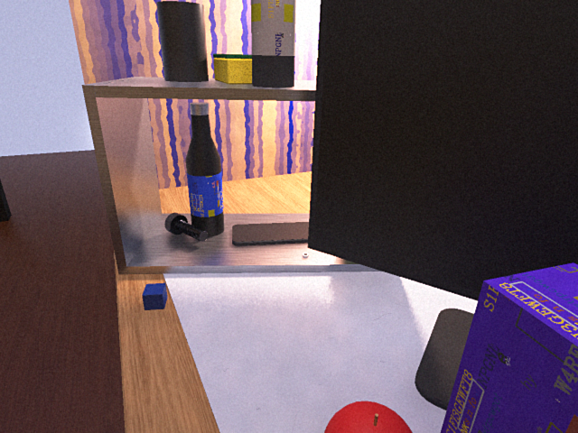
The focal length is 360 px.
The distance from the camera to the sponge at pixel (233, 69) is 52.1 centimetres.
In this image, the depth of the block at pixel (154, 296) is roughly 48.5 centimetres.
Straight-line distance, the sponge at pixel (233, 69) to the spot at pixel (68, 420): 122.8 centimetres.
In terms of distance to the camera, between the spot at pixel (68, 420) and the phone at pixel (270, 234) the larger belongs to the spot at pixel (68, 420).
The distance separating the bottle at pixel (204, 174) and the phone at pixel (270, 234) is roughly 15.7 centimetres.
